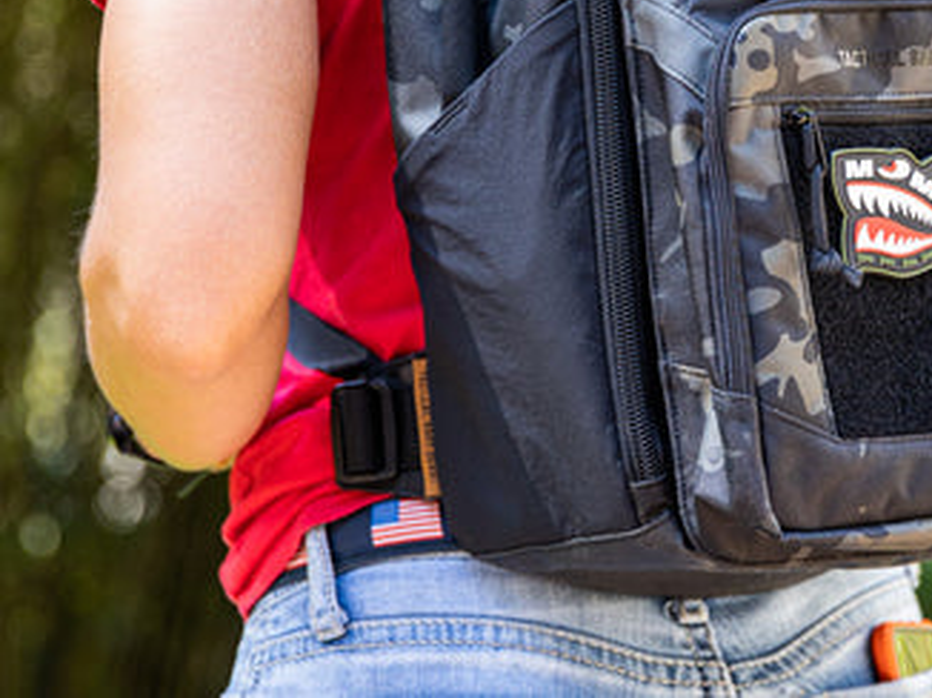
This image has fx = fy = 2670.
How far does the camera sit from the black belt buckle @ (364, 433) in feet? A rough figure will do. 4 ft
